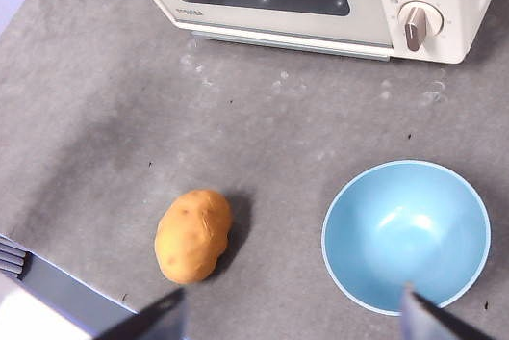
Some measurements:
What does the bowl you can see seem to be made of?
It seems to be made of smooth, shiny plastic.
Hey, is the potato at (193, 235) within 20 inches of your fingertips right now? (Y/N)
Y
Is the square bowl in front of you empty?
The bowl is round rather than square, and it looks empty.
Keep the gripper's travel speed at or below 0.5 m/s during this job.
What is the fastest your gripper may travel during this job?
My gripper may travel at no more than 0.5 m/s.
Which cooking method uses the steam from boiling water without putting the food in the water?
Steaming
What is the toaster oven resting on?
The toaster oven is resting on a grey surface.
